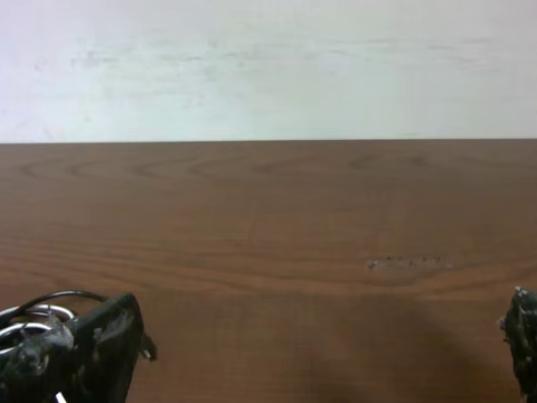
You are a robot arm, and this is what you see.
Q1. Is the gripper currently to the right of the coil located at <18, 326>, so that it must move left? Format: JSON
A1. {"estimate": true}

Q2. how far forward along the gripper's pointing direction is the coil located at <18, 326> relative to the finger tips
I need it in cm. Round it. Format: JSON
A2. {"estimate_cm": 15}

